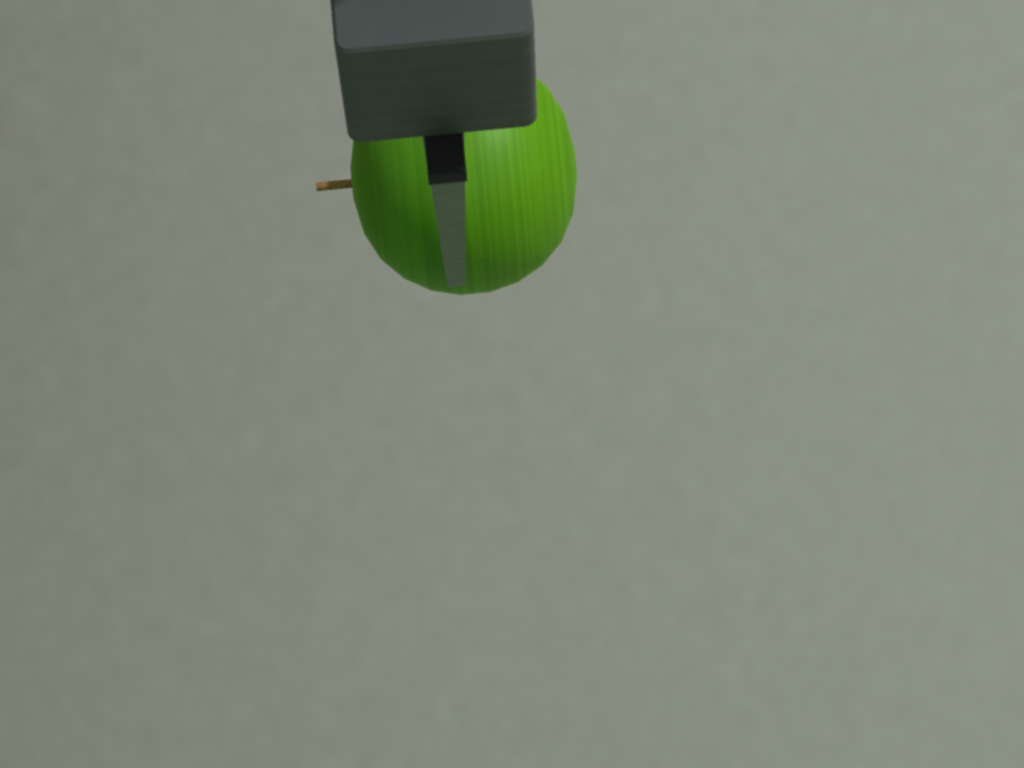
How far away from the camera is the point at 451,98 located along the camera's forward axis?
2.508ft

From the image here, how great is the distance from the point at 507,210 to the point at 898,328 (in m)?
0.982

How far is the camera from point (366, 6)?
74.4 centimetres

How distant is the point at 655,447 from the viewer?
182.5 centimetres

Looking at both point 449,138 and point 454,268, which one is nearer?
point 449,138

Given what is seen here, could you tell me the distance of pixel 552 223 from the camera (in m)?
0.906

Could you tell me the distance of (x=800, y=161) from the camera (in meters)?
1.891

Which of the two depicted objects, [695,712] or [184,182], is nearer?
[695,712]

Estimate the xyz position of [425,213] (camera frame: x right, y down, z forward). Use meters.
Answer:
(-0.024, -0.047, 0.893)

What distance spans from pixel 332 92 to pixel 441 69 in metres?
1.168

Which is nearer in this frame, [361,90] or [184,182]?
[361,90]

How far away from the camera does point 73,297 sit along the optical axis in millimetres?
1863

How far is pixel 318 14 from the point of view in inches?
76.01

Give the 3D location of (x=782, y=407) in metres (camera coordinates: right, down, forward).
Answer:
(0.152, 0.013, 1.833)

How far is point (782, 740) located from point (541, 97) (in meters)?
0.906

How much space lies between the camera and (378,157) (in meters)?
0.898

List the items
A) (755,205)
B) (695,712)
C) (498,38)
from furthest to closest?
1. (755,205)
2. (695,712)
3. (498,38)

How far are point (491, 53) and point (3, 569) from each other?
1106 mm

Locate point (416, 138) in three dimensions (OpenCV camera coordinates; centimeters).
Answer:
(-2.6, -6.7, 89.2)

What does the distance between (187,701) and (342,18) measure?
107.0 centimetres

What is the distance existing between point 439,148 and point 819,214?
1115mm

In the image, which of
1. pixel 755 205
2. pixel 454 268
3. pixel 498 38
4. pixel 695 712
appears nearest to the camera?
pixel 498 38

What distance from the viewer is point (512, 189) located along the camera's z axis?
89.2 centimetres
